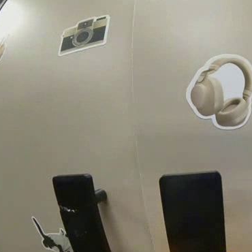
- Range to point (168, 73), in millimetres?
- About 154 mm
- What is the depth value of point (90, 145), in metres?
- About 0.173 m
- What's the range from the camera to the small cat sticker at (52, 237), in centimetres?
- About 18.2 cm
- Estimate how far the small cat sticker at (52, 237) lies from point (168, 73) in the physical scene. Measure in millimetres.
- About 195 mm
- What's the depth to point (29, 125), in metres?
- About 0.195 m
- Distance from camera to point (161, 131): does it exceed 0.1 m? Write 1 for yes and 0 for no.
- 1
